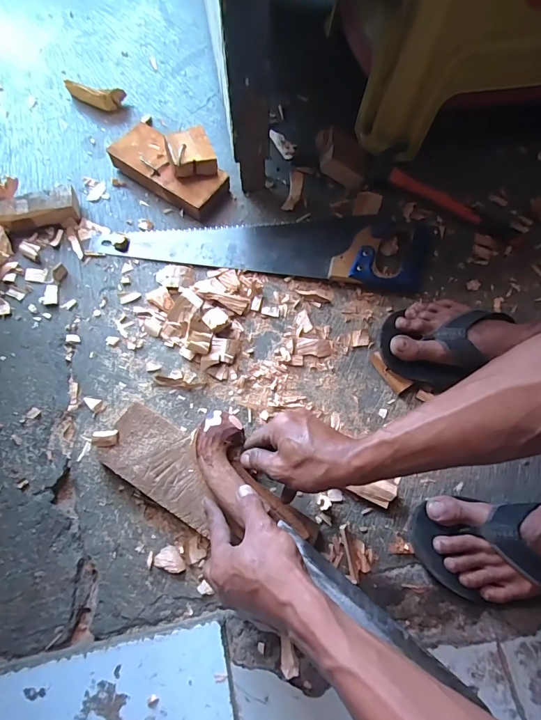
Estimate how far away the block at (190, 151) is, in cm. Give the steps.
Edge pixels: (191, 127), (206, 176)
Physical size ~ 7.7 cm
Apparent size = sqrt((206 - 191)**2 + (176 - 127)**2) = 51 px
Focal length ~ 400 px
Depth = focal length * physical size / apparent size = 400 * 7.7 / 51 = 60.4 cm
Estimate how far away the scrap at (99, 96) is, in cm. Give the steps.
Edge pixels: (65, 86), (126, 96)
Physical size ~ 10.4 cm
Apparent size = sqrt((126 - 65)**2 + (96 - 86)**2) = 62 px
Depth = focal length * physical size / apparent size = 400 * 10.4 / 62 = 67.1 cm
